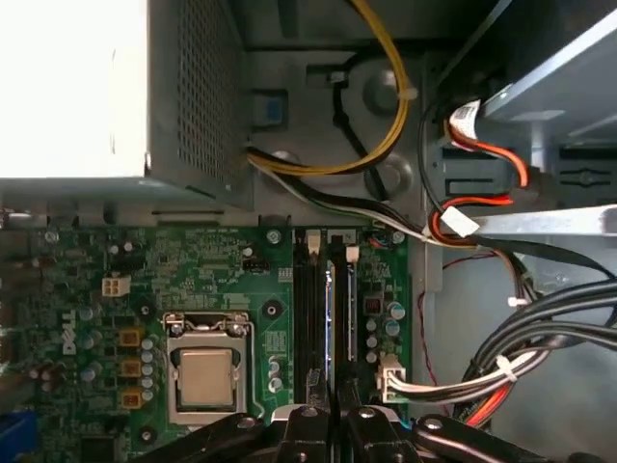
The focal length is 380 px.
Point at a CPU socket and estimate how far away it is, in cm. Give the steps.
Pixel: (206, 342)
Edge pixels: (168, 368), (246, 368)
Size in the image = 246 - 168 = 78 px
Actual size ≈ 4.5 cm
Depth = focal length * actual size / size in the image = 380 * 4.5 / 78 = 21.9 cm
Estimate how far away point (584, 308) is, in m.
0.15
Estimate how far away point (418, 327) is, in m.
0.23
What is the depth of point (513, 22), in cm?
14.1
